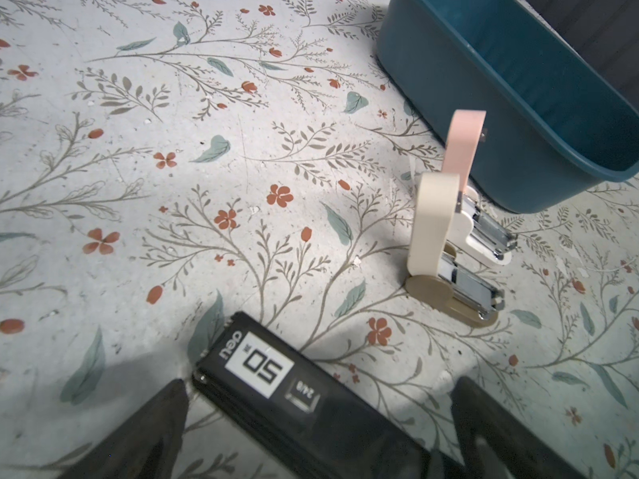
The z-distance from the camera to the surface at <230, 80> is 20.2 centimeters.
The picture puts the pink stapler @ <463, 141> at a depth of 14.6 centimeters.
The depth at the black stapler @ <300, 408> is 8.9 centimeters.
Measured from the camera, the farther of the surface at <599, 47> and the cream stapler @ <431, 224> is the surface at <599, 47>.
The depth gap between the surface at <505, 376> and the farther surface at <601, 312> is 5.0 centimeters.
